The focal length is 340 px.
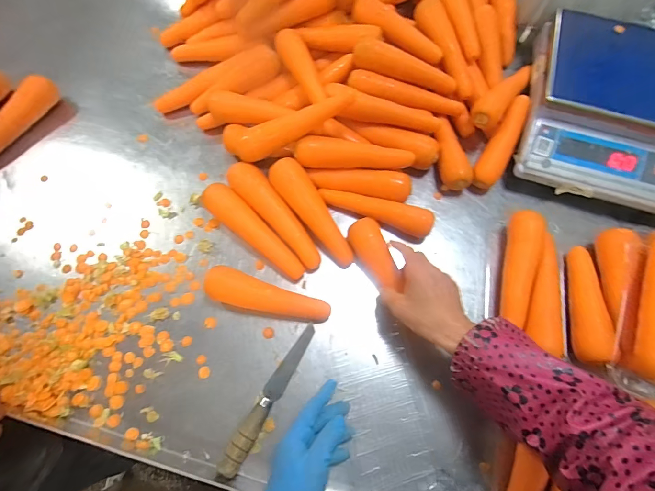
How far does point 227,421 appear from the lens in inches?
17.52

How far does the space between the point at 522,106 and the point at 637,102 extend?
6.68 inches

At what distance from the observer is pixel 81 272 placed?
510mm

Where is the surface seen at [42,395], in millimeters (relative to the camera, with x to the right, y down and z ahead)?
(-373, 197, 447)

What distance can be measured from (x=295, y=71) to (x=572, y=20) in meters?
0.476

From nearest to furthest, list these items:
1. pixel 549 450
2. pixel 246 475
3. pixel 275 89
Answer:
pixel 549 450, pixel 246 475, pixel 275 89

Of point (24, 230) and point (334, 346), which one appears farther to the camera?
point (24, 230)

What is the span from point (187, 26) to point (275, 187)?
0.407m

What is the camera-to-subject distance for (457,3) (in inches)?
24.17

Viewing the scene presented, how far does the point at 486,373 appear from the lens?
356 millimetres

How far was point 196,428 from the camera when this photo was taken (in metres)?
0.443

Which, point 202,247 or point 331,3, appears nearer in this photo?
point 202,247

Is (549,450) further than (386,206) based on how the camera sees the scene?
No

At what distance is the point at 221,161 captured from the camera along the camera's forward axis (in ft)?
1.922

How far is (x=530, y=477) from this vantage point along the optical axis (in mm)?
399

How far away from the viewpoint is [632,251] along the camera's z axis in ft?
1.577

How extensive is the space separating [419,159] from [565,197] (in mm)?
258

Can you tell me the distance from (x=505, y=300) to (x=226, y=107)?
1.752 feet

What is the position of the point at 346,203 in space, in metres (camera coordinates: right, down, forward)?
(0.030, -0.067, 0.538)

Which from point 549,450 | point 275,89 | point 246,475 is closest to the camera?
point 549,450

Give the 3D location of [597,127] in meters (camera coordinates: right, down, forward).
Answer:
(0.429, -0.188, 0.542)

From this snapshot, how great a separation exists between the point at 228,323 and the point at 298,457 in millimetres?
219

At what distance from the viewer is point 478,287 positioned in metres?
0.517
